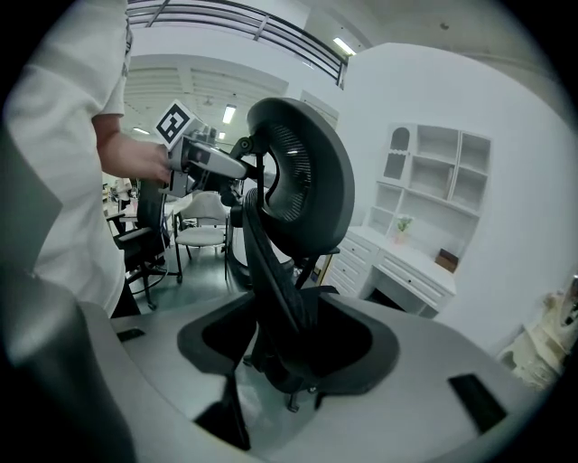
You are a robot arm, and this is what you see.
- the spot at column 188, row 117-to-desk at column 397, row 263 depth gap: 637 millimeters
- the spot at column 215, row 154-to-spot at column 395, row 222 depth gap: 906 millimeters
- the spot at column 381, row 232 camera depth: 1264 millimeters
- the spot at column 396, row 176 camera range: 1041 millimeters
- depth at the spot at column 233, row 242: 1263 millimeters
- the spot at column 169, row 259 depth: 1282 millimeters
